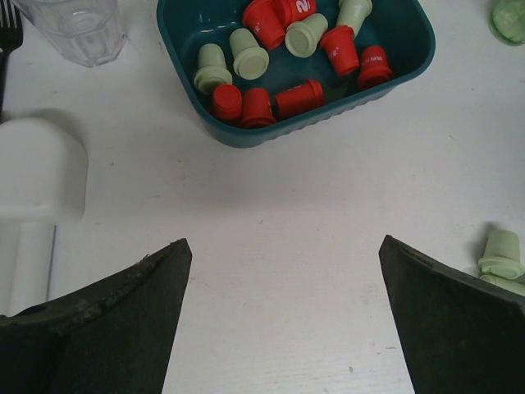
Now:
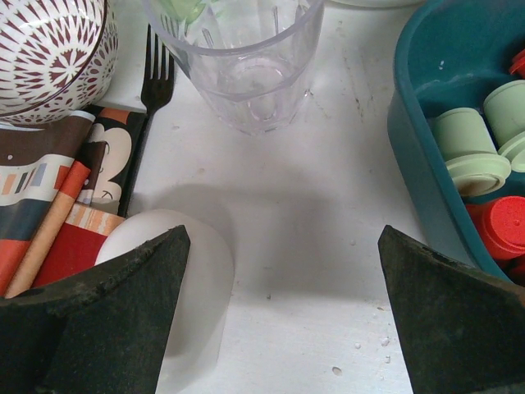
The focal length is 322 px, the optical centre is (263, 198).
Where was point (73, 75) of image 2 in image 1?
out of view
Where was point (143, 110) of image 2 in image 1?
[1, 51]
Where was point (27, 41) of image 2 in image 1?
out of view
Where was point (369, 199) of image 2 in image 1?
[169, 102]
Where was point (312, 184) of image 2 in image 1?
[133, 96]
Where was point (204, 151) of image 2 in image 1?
[56, 79]
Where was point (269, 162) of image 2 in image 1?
[104, 84]
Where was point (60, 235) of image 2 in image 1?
out of view
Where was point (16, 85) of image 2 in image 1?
out of view
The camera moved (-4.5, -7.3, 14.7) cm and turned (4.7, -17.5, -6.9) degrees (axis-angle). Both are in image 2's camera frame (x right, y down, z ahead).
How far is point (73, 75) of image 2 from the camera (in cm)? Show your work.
Match in image 1: out of view, so can't triangulate
Depth ≈ 23.6 cm
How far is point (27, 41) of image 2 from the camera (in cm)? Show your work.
Match in image 1: out of view, so can't triangulate
Depth ≈ 23.6 cm
